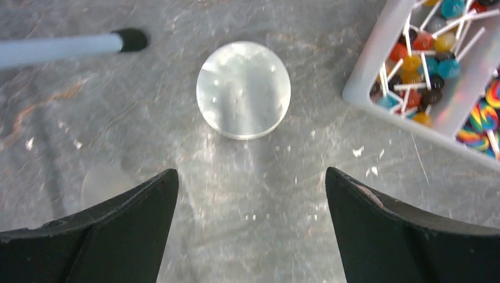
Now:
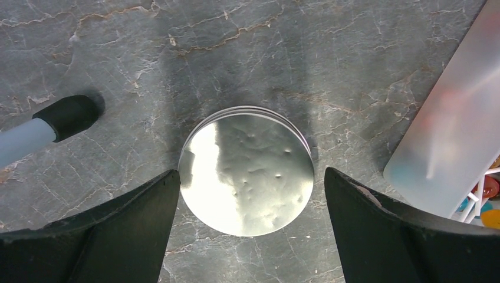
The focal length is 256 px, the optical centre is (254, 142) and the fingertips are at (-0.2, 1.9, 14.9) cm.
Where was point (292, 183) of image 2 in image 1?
[275, 94]
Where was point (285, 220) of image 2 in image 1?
[270, 124]
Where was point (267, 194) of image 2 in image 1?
[258, 102]
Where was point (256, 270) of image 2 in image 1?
[249, 178]
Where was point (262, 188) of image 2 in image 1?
[254, 98]
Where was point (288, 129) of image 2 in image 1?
[273, 56]
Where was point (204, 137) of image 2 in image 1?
[215, 59]
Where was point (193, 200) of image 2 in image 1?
[205, 109]
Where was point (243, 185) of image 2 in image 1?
[241, 94]
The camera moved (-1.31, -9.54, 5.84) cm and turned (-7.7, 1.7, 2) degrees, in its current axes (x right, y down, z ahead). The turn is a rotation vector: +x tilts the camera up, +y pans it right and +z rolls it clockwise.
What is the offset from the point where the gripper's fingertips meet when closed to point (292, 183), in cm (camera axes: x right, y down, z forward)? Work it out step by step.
Same point in image 1: (275, 94)
Lens distortion: small
Without the rotation = (275, 94) rotated by (7.7, -1.7, -2) degrees = (266, 57)
Disparity in y = 57 − 183 = -126 px
Pixels from centre = 57 − 142 = -85 px
Depth = (focal length × move down − pixels from centre × move ahead) ÷ disparity = (256 × (-9.54) − (-85) × 5.84) ÷ (-126) = (-2442.24 − (-496.4)) ÷ (-126) = -1945.84 ÷ (-126) = 15.4 cm
Right of the camera = (x − centre x) × depth ÷ focal length = (292 − 254) × 15.4 ÷ 256 = 2.3 cm
Down from the camera = (y − centre y) × depth ÷ focal length = (183 − 142) × 15.4 ÷ 256 = 2.5 cm
Offset = (right, down, depth) − fingertips = (2.3, 2.5, 15.4) − (-0.2, 1.9, 14.9) = (2.5, 0.6, 0.5) cm
Would closing now pinch that exact spot? maybe
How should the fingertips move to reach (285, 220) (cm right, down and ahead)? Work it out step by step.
Same point in image 1: (270, 124)
Lens distortion: small
Without the rotation = (270, 124) rotated by (7.7, -1.7, -2) degrees = (261, 89)
Disparity in y = 89 − 220 = -131 px
Pixels from centre = 89 − 142 = -53 px
Depth = (focal length × move down − pixels from centre × move ahead) ÷ disparity = (256 × (-9.54) − (-53) × 5.84) ÷ (-131) = (-2442.24 − (-309.52)) ÷ (-131) = -2132.72 ÷ (-131) = 16.3 cm
Right of the camera = (x − centre x) × depth ÷ focal length = (285 − 254) × 16.3 ÷ 256 = 2.0 cm
Down from the camera = (y − centre y) × depth ÷ focal length = (220 − 142) × 16.3 ÷ 256 = 5.0 cm
Offset = (right, down, depth) − fingertips = (2.0, 5.0, 16.3) − (-0.2, 1.9, 14.9) = (2.2, 3.1, 1.4) cm
Would closing now pinch that exact spot? no
